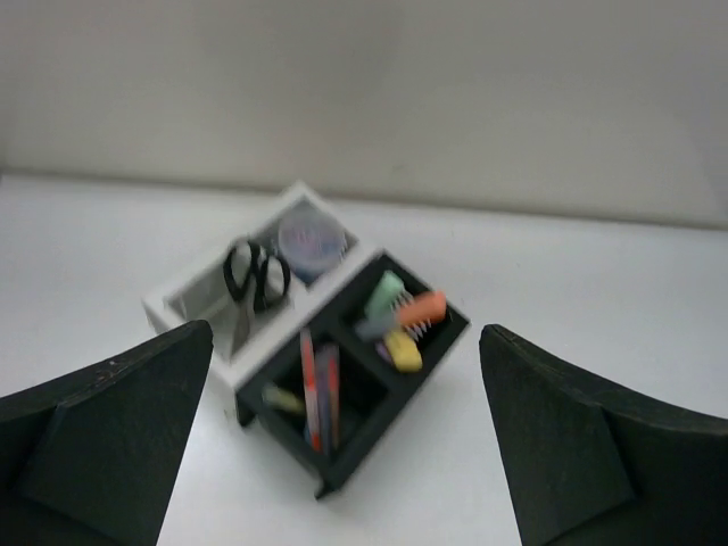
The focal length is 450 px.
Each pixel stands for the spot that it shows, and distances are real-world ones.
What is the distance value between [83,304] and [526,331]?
1.740 feet

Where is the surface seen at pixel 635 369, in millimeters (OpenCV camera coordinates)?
(364, 118, 581)

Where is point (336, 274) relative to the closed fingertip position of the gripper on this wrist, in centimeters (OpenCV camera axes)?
(-1.6, -2.2, 26.4)

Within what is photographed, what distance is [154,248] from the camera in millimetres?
533

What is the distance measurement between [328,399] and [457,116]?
1.124ft

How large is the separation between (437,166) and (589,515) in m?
0.532

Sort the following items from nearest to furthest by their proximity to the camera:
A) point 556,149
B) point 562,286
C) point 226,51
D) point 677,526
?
point 677,526, point 226,51, point 556,149, point 562,286

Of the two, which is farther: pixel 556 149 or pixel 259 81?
pixel 556 149

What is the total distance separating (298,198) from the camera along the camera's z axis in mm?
442

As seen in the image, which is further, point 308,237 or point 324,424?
point 308,237

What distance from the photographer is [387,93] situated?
0.471 m

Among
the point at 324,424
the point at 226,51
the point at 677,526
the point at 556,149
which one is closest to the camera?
the point at 677,526

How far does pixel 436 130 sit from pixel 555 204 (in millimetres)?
254

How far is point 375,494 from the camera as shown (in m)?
0.445

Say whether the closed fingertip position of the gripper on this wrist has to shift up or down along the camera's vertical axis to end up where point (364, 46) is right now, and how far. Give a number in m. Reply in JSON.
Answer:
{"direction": "up", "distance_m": 0.241}

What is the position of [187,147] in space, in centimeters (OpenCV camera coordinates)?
(-20.1, -15.4, 51.4)

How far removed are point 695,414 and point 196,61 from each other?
471 mm

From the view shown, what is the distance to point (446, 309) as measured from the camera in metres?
0.417

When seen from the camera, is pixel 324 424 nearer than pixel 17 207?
Yes

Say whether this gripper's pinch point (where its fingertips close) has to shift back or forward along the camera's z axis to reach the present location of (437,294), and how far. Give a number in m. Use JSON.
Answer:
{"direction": "forward", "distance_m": 0.238}

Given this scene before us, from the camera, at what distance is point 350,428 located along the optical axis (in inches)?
17.62

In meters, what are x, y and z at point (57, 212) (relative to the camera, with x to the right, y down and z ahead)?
(-0.366, -0.082, 0.532)

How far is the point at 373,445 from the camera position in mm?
343

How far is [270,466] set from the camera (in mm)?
439

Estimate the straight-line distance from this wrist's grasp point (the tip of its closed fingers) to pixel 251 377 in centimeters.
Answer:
22.5

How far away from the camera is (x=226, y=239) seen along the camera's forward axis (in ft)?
1.341

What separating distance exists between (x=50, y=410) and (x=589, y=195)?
70.9cm
